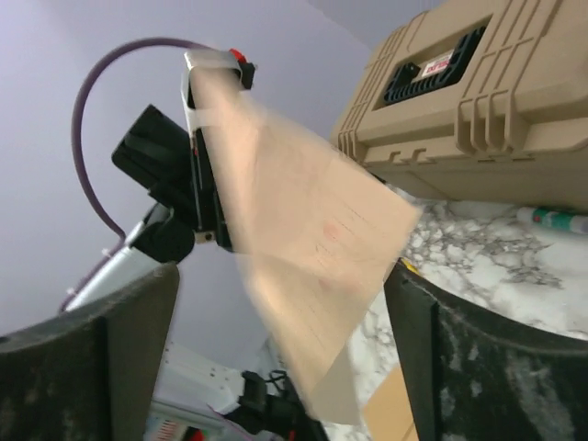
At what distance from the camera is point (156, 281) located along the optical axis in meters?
0.123

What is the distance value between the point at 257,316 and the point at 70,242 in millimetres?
481

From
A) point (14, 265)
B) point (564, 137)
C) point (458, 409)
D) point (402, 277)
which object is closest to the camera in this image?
point (458, 409)

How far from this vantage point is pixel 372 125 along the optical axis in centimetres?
47.7

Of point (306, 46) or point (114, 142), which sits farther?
point (306, 46)

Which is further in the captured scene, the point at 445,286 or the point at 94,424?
the point at 445,286

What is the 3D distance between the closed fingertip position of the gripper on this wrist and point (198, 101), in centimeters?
19.6

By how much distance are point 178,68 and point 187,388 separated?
2.116 ft

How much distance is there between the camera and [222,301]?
3.043 feet

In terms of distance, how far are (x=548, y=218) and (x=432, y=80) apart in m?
0.213

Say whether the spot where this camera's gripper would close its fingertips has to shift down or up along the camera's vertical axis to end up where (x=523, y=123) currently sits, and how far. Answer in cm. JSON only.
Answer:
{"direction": "up", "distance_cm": 9.7}

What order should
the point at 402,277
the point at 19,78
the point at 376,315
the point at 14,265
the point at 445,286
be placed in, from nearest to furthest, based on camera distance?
the point at 402,277 < the point at 445,286 < the point at 376,315 < the point at 19,78 < the point at 14,265

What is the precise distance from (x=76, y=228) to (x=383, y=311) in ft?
2.209

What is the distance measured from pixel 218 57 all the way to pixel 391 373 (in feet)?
1.614

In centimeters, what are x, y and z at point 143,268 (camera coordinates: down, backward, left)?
(5.4, -42.5, 18.1)

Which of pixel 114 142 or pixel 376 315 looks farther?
pixel 114 142

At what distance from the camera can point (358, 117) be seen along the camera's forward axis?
0.533m

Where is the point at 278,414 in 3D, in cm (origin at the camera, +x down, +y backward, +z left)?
(36.0, -67.1, 3.4)

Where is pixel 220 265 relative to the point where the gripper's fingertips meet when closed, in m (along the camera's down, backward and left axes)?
(0.086, -0.756, 0.185)

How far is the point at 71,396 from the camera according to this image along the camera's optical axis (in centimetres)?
7.7

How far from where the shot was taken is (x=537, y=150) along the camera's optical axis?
0.269m

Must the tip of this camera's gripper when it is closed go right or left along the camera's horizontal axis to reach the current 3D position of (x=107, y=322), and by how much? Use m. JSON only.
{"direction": "left", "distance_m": 0.043}

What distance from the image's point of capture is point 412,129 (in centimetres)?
40.1

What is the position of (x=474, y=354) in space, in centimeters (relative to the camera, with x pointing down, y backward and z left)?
(2.8, -7.5, -3.7)

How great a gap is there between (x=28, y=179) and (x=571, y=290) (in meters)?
0.947

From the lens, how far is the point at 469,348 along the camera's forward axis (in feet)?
0.255

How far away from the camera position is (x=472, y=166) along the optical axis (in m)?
0.360
